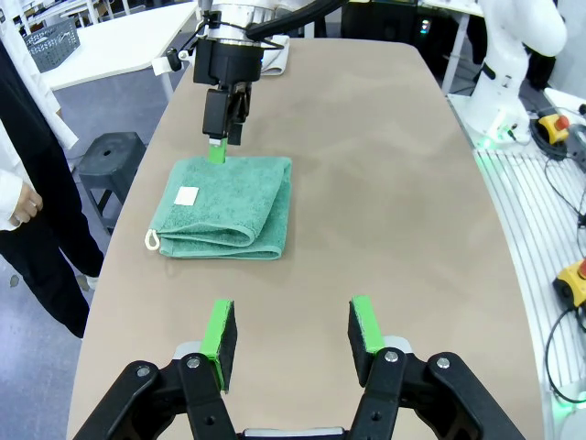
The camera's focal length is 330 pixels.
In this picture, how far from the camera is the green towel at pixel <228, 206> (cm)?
44.8 centimetres
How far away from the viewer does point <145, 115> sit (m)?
2.115 metres
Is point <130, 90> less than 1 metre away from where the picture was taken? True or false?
false
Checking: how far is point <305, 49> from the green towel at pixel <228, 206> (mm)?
545 millimetres
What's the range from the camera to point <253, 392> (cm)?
33.3 centimetres
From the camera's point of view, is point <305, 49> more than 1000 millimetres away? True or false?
false
